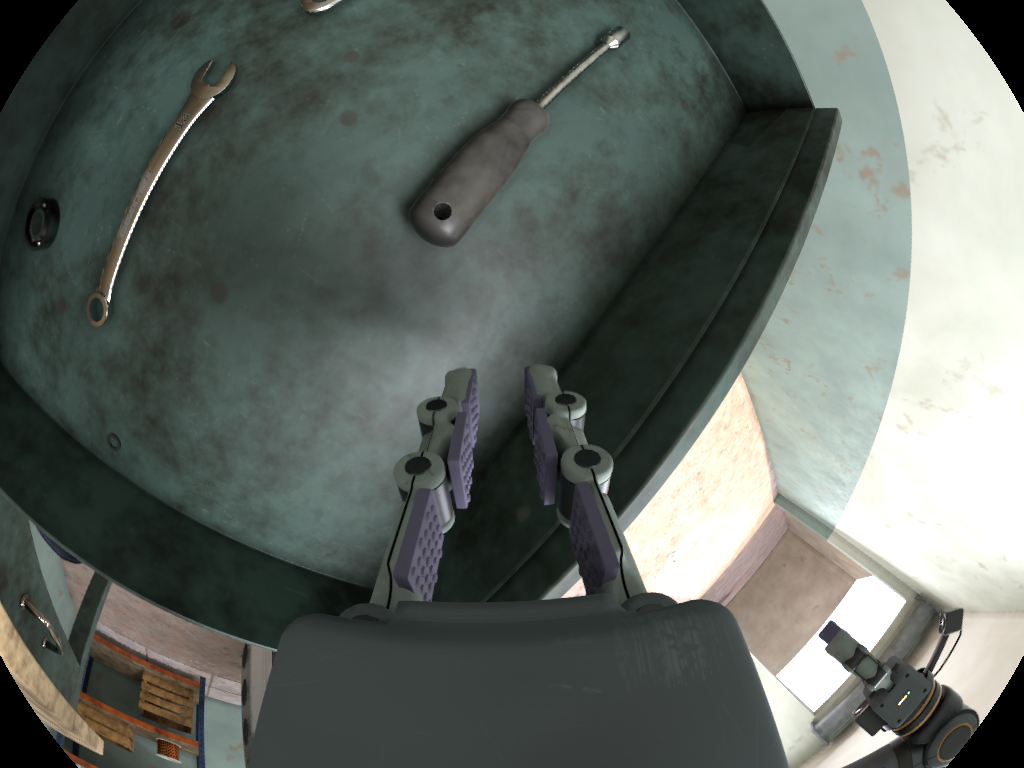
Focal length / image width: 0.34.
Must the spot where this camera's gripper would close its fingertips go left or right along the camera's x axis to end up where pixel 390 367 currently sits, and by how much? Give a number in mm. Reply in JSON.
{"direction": "left", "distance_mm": 69}

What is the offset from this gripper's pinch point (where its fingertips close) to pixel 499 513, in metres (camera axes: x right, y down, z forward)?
(-0.004, 0.075, 0.082)

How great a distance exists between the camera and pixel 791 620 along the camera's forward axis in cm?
383.8

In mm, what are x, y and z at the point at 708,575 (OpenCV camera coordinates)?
(2234, 2177, 3118)

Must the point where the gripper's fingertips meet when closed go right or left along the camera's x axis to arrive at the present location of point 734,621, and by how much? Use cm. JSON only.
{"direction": "right", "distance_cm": 3.9}

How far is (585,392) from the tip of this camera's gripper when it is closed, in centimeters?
10.0

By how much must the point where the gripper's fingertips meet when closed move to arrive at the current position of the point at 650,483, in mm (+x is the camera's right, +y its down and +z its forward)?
(76, 40, 26)

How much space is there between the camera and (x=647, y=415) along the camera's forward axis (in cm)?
18.4

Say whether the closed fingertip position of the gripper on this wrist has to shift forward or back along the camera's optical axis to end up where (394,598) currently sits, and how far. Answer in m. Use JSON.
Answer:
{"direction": "back", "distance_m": 0.075}

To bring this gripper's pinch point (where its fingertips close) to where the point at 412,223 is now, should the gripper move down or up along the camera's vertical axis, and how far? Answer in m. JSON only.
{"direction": "up", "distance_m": 0.093}

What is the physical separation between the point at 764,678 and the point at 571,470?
15.342ft

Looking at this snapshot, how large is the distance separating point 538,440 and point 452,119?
0.183 meters

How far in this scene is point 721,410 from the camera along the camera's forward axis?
177.6 cm

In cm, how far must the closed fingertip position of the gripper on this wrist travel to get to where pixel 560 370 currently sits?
12.2

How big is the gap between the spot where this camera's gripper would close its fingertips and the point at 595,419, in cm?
8.7

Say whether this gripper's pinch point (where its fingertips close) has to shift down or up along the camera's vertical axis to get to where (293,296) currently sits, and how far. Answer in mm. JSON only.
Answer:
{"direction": "up", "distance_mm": 59}

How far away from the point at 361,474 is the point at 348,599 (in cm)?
12.1

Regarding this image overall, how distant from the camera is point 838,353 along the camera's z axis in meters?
0.897

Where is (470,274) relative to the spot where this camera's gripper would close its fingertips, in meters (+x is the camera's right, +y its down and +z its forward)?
(-0.021, -0.077, 0.062)

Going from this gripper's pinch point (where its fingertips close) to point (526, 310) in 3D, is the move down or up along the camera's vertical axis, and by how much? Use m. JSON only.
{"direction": "up", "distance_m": 0.059}
